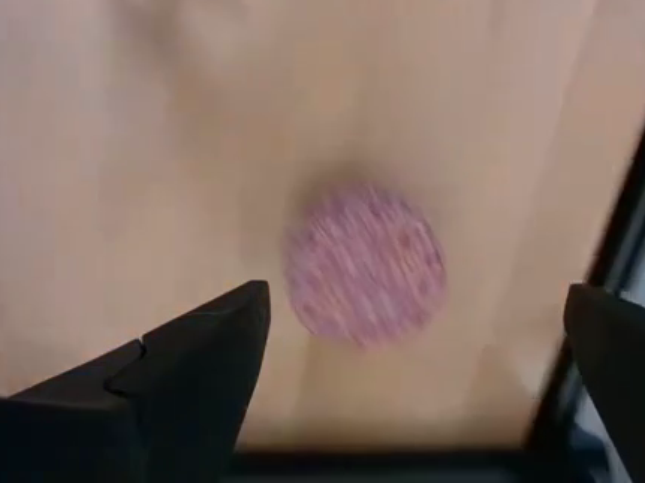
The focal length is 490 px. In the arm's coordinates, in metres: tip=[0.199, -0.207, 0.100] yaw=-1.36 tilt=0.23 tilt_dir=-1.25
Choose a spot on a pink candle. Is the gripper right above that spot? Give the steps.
Pink candle: pixel (364, 265)
Where the gripper would land: (352, 206)
Gap right in the image ≈ 0.003 m
Gap up in the image ≈ -0.022 m
Image right, in the arm's axes = (cos(yaw), sin(yaw)) = (cos(-1.36), sin(-1.36)) = (0.209, -0.978)
Image up, in the arm's axes = (-sin(yaw), cos(yaw)) = (0.978, 0.209)
Move = gap right × image right + gap up × image up = 0.003 × (0.209, -0.978) + (-0.022) × (0.978, 0.209) = (-0.021, -0.008) m
Target = tip + move = (0.199, -0.207) + (-0.021, -0.008) = (0.178, -0.215) m
Length of the move = √((-0.021)² + (-0.008)²) = 0.022 m
Lined up (within 0.02 m)? 0.022 ≥ 0.02, so no
